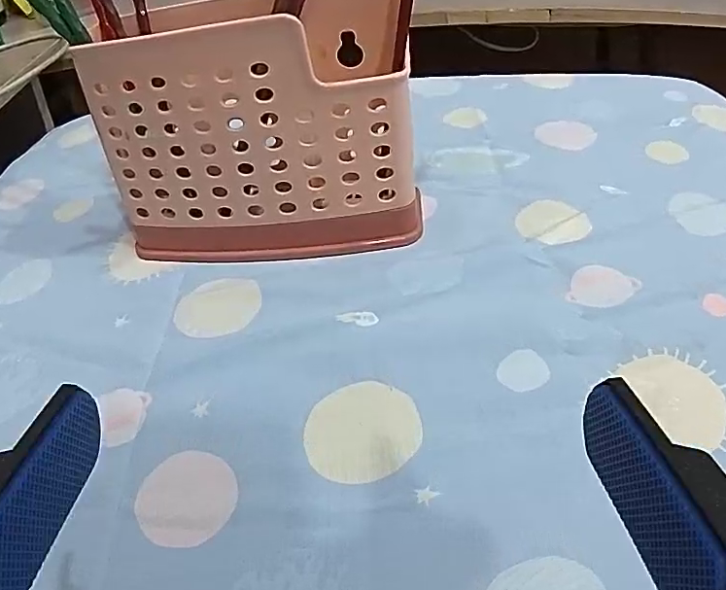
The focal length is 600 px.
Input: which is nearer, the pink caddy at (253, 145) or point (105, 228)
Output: The pink caddy at (253, 145), by the look of it.
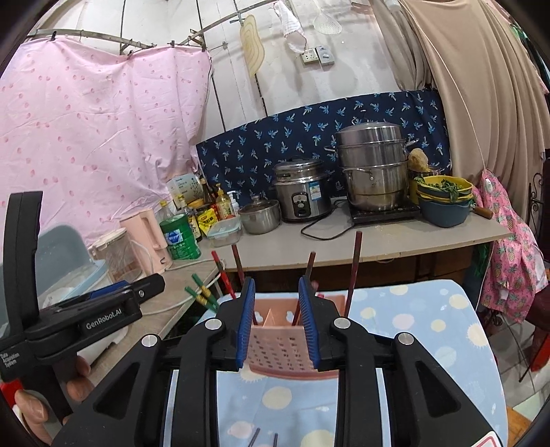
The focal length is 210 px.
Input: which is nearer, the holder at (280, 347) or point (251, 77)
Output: The holder at (280, 347), by the look of it.
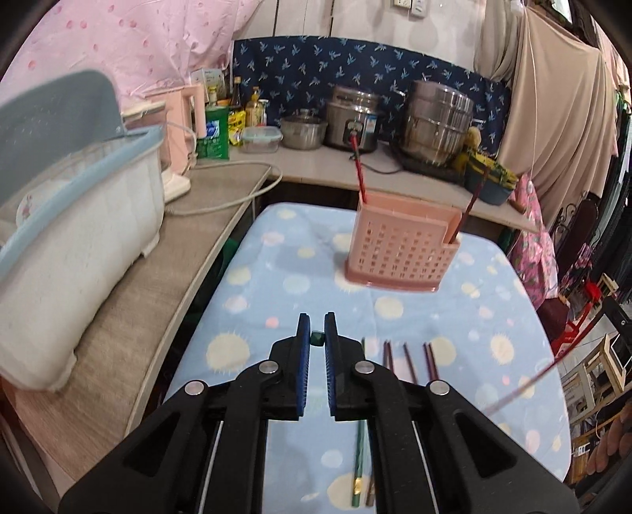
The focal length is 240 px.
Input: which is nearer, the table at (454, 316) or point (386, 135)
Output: The table at (454, 316), by the look of it.
